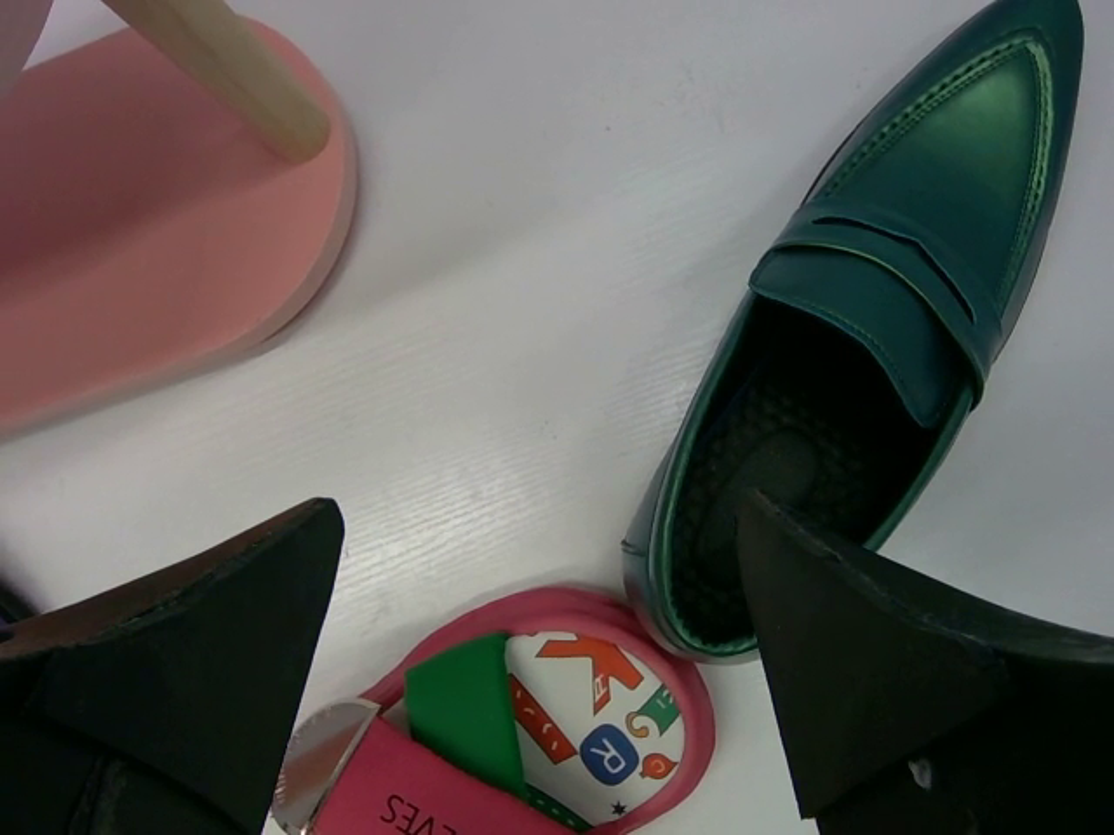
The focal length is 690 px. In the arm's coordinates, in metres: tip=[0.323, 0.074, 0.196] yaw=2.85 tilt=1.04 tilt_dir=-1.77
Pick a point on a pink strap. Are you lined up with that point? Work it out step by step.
Pink strap: at (395, 787)
Going straight down, the gripper lands at: (614, 523)
Gap right in the image ≈ -0.075 m
Gap up in the image ≈ -0.095 m
Image right, in the arm's axes = (cos(yaw), sin(yaw)) = (cos(2.85), sin(2.85)) = (-0.958, 0.287)
Image up, in the arm's axes = (-sin(yaw), cos(yaw)) = (-0.287, -0.958)
Move = gap right * image right + gap up * image up = -0.075 * (-0.958, 0.287) + (-0.095) * (-0.287, -0.958) = (0.099, 0.069) m
Goal = tip + move = (0.323, 0.074) + (0.099, 0.069) = (0.422, 0.143) m
Distance to move = sqrt(0.099^2 + 0.069^2) = 0.121 m
Lined up (within 0.02 m)? 0.121 >= 0.02, so no
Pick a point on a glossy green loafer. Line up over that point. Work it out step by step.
Glossy green loafer: at (841, 387)
Going straight down, the gripper lands at: (614, 523)
Gap right in the image ≈ 0.094 m
Gap up in the image ≈ 0.051 m
Image right, in the arm's axes = (cos(yaw), sin(yaw)) = (cos(2.85), sin(2.85)) = (-0.958, 0.287)
Image up, in the arm's axes = (-sin(yaw), cos(yaw)) = (-0.287, -0.958)
Move = gap right * image right + gap up * image up = 0.094 * (-0.958, 0.287) + 0.051 * (-0.287, -0.958) = (-0.105, -0.022) m
Goal = tip + move = (0.323, 0.074) + (-0.105, -0.022) = (0.218, 0.052) m
Distance to move = sqrt((-0.105)^2 + (-0.022)^2) = 0.107 m
Lined up to begin with (within 0.02 m)? 0.107 >= 0.02, so no
